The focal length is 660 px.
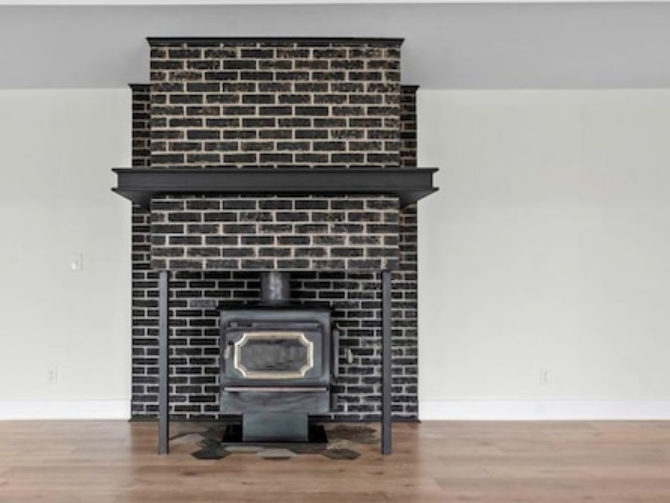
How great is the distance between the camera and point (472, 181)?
4.87 meters

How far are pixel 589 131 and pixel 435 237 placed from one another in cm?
136

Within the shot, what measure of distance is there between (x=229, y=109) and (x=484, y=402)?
2.72 metres

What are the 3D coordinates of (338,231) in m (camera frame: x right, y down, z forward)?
(0.01, -0.12, 3.80)

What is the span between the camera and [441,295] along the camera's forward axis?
4824mm

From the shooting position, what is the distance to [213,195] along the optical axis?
373cm

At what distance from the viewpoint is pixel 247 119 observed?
3.84 metres

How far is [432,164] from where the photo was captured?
15.9 ft

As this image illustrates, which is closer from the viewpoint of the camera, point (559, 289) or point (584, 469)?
point (584, 469)

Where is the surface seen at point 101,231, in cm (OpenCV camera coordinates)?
(-168, -15, 460)

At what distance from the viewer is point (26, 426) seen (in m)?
4.26

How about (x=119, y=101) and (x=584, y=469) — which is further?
(x=119, y=101)

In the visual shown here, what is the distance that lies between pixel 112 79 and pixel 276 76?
1.32 meters

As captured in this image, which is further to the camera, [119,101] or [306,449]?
[119,101]

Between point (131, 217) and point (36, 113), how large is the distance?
104 centimetres

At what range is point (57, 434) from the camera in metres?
4.08

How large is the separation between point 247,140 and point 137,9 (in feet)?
3.06

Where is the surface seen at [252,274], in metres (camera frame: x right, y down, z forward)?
(-0.58, 0.16, 4.53)

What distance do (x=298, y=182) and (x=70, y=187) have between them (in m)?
1.98

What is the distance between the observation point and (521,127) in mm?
4911

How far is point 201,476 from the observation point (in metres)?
3.30
